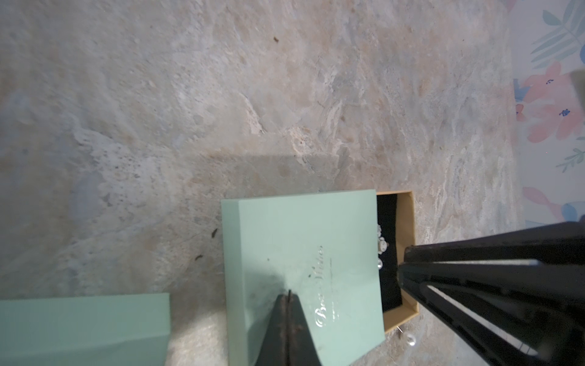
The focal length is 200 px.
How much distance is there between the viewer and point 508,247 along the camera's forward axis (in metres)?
0.106

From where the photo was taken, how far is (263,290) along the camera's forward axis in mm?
91

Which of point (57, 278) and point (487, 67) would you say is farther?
point (487, 67)

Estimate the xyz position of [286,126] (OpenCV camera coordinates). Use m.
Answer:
(-0.001, -0.038, 0.142)

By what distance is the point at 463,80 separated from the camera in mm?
300

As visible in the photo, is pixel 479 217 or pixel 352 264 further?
pixel 479 217

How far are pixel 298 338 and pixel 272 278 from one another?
0.096 ft

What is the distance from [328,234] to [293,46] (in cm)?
12.5

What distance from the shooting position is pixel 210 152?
11.6cm

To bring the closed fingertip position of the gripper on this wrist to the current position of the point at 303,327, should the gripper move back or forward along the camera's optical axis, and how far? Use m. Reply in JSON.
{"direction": "back", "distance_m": 0.023}

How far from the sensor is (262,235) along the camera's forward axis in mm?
91

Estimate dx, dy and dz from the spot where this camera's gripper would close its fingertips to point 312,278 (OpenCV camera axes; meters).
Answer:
(0.012, -0.006, 0.010)

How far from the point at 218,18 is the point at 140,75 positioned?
0.056 metres

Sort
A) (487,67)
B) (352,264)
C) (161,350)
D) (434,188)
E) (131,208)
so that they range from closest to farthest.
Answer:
(161,350) < (131,208) < (352,264) < (434,188) < (487,67)

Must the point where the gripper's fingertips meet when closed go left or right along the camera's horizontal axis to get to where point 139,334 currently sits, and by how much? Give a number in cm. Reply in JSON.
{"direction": "left", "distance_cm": 5.1}

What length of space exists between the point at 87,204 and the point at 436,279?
0.177m

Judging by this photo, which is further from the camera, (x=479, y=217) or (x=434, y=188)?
(x=479, y=217)

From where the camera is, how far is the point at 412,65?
0.754 ft

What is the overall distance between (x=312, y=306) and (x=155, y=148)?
10.9 centimetres

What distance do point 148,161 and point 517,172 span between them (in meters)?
0.634

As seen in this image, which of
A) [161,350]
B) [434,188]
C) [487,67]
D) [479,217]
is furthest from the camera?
[487,67]

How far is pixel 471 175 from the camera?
30.2 cm

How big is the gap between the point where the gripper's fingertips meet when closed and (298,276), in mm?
12

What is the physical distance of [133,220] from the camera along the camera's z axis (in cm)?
9.7

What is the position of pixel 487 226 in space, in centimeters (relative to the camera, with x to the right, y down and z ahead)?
(32.0, 6.1, 32.7)

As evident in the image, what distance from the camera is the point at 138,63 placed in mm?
100

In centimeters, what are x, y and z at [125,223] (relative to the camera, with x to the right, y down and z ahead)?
(-7.6, 1.6, 9.5)
